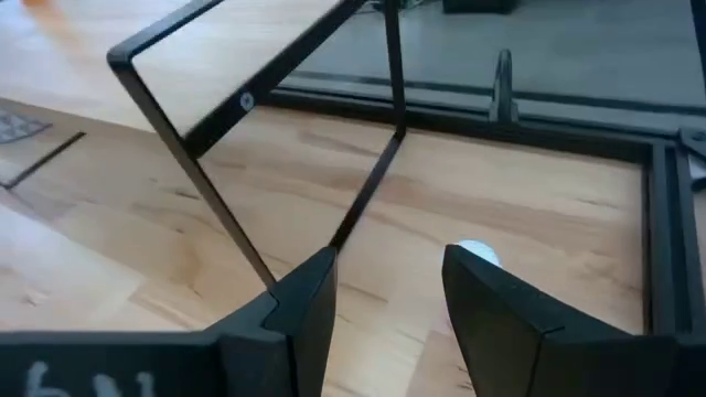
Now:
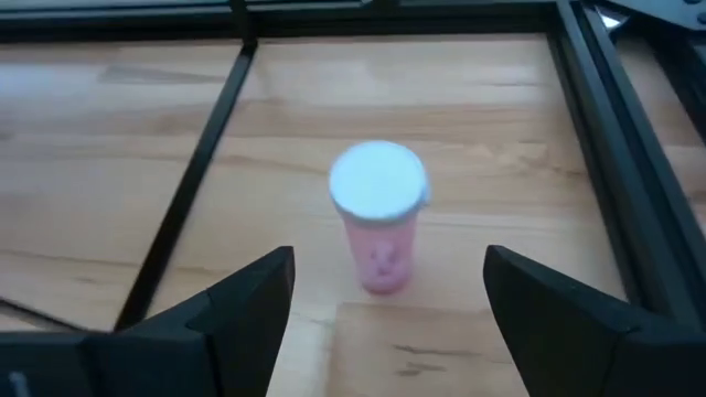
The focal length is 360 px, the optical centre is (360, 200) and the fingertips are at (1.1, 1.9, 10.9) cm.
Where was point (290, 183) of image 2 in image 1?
[412, 243]
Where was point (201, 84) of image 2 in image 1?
[362, 155]
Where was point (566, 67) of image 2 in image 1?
[647, 200]
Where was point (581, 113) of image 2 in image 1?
[649, 240]
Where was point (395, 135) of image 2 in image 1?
[495, 225]
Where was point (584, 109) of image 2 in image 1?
[651, 238]
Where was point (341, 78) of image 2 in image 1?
[462, 171]
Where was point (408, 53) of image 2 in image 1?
[518, 160]
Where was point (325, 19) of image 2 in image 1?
[459, 124]
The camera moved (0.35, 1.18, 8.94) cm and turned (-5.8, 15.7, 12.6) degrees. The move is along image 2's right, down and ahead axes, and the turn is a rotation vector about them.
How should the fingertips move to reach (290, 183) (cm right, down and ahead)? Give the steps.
In image 1: (412, 243)
Lens distortion: small
With the camera's turn undone = (412, 243) rotated by (5.8, -15.7, -12.6) degrees = (317, 205)
Disparity in x = 317 - 290 = 27 px
Pixels from centre = 317 - 360 = -43 px
Depth = (focal length * move right - pixels from centre * move ahead) / disparity = (360 * 0.35 - (-43) * 8.94) / 27 = (126 - (-384.42)) / 27 = 510.42 / 27 = 18.9 cm
Right of the camera = (x - centre x) * depth / focal length = (290 - 360) * 18.9 / 360 = -3.7 cm
Down from the camera = (y - centre y) * depth / focal length = (183 - 200) * 18.9 / 360 = -0.9 cm
Offset = (right, down, depth) - fingertips = (-3.7, -0.9, 18.9) - (1.1, 1.9, 10.9) = (-4.8, -2.8, 8.0) cm
Between the fingers? no
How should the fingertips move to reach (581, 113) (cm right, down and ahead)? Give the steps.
In image 1: (649, 240)
Lens distortion: small
With the camera's turn undone = (649, 240) rotated by (5.8, -15.7, -12.6) degrees = (512, 156)
Disparity in x = 512 - 581 = -69 px
Pixels from centre = 512 - 360 = 152 px
Depth = (focal length * move right - pixels from centre * move ahead) / disparity = (360 * 0.35 - 152 * 8.94) / (-69) = (126 - 1358.88) / (-69) = -1232.88 / (-69) = 17.9 cm
Right of the camera = (x - centre x) * depth / focal length = (581 - 360) * 17.9 / 360 = 11.0 cm
Down from the camera = (y - centre y) * depth / focal length = (113 - 200) * 17.9 / 360 = -4.3 cm
Offset = (right, down, depth) - fingertips = (11.0, -4.3, 17.9) - (1.1, 1.9, 10.9) = (9.9, -6.2, 7.0) cm
Between the fingers? no
